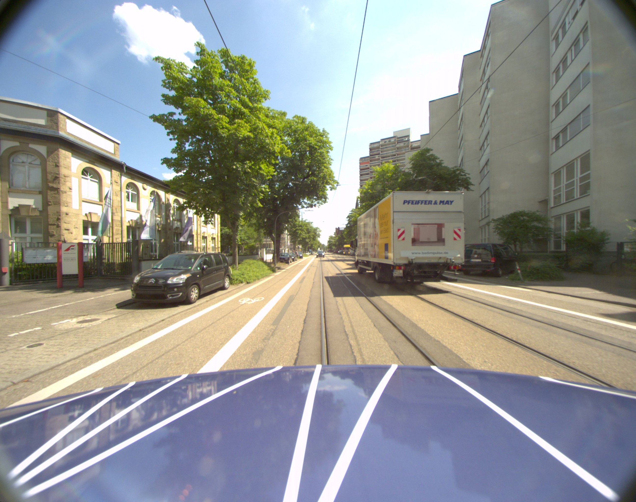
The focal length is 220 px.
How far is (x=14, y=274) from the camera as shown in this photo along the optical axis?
31.1ft

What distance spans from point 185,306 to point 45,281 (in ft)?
30.0

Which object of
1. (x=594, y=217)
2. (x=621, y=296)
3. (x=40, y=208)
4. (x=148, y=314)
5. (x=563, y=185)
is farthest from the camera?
(x=563, y=185)

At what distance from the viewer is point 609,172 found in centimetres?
1386

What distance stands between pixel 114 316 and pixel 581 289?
16.2m

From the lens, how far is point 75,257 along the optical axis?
28.5ft

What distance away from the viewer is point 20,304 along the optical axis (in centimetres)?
677

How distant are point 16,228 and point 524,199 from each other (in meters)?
37.5

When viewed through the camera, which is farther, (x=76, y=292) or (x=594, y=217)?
(x=594, y=217)

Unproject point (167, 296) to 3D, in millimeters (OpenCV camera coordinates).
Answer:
(-4306, 1235, 6346)

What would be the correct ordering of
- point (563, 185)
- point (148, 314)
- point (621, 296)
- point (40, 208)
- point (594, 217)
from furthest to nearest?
point (563, 185)
point (594, 217)
point (40, 208)
point (621, 296)
point (148, 314)

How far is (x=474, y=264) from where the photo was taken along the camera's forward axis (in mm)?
6618

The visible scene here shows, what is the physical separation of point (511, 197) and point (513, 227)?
5.61 meters

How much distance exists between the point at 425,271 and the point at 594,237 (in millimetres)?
15381

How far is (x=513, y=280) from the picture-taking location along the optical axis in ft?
36.8

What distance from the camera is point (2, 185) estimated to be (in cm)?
1167

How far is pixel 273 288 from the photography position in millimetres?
10569

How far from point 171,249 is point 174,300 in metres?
19.1

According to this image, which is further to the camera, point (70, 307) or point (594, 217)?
point (594, 217)

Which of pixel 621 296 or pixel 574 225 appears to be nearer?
pixel 621 296

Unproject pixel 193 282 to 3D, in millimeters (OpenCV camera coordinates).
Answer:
(-4002, 904, 7098)

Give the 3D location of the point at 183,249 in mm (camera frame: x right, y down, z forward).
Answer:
(-14703, -411, 24264)

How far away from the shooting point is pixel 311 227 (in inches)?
2955
